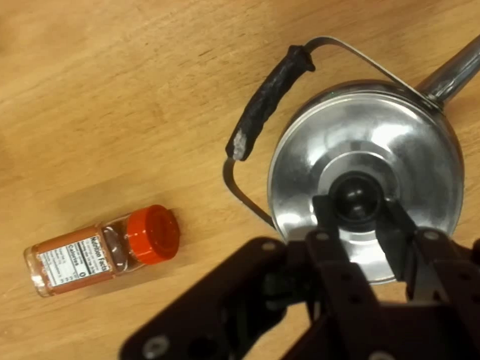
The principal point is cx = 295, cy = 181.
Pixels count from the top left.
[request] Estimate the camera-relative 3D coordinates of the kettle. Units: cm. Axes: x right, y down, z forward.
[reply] [3.5, -1.9, 17.2]
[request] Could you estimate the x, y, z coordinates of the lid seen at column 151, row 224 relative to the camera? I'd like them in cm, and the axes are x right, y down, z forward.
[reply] [-10.5, 3.1, 26.9]
